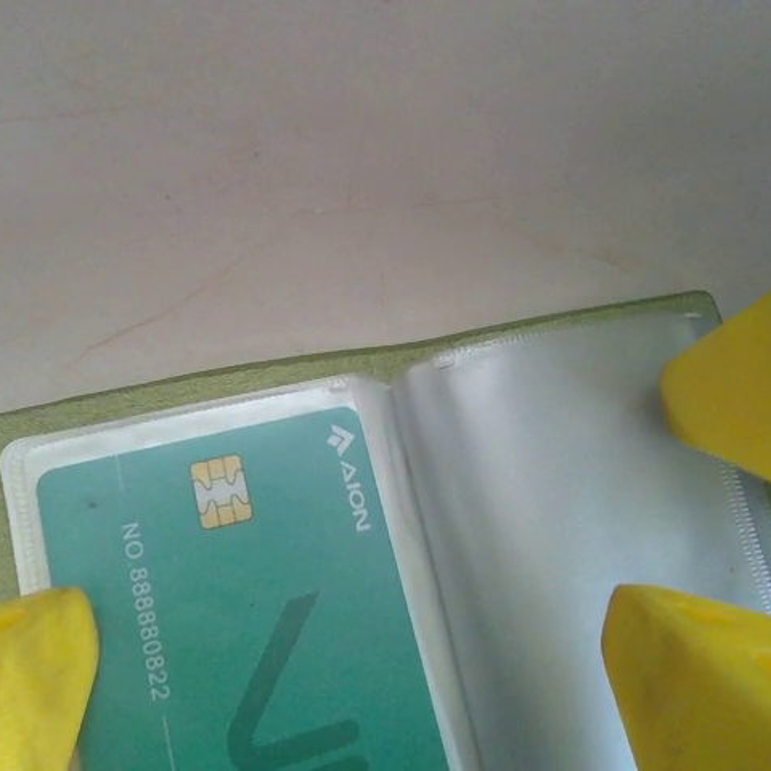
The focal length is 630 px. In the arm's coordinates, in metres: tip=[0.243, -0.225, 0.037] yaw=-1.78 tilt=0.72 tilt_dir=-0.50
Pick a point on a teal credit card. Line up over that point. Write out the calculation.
Teal credit card: at (257, 611)
Spot straight below the gripper: (322, 606)
Offset right in the picture ≈ -0.011 m
Offset up in the picture ≈ 0.000 m
Picture right, in the arm's axes = (cos(yaw), sin(yaw)) = (cos(-1.78), sin(-1.78)) = (-0.208, -0.978)
Picture up, in the arm's axes = (-sin(yaw), cos(yaw)) = (0.978, -0.208)
Move = offset right × picture right + offset up × picture up = -0.011 × (-0.208, -0.978) + 0.000 × (0.978, -0.208) = (0.002, 0.011) m
New position = tip + move = (0.243, -0.225) + (0.002, 0.011) = (0.245, -0.214) m
Distance to move = √(0.002² + 0.011²) = 0.011 m
Lined up before moving (within 0.02 m)? 0.011 < 0.02, so yes
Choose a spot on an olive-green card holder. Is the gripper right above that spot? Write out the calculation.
Olive-green card holder: at (225, 383)
Spot straight below the gripper: (322, 606)
Offset right in the picture ≈ -0.018 m
Offset up in the picture ≈ 0.040 m
Picture right, in the arm's axes = (cos(yaw), sin(yaw)) = (cos(-1.78), sin(-1.78)) = (-0.208, -0.978)
Picture up, in the arm's axes = (-sin(yaw), cos(yaw)) = (0.978, -0.208)
Move = offset right × picture right + offset up × picture up = -0.018 × (-0.208, -0.978) + 0.040 × (0.978, -0.208) = (0.043, 0.009) m
New position = tip + move = (0.243, -0.225) + (0.043, 0.009) = (0.286, -0.216) m
Distance to move = √(0.043² + 0.009²) = 0.044 m
Lined up (within 0.02 m)? 0.044 ≥ 0.02, so no
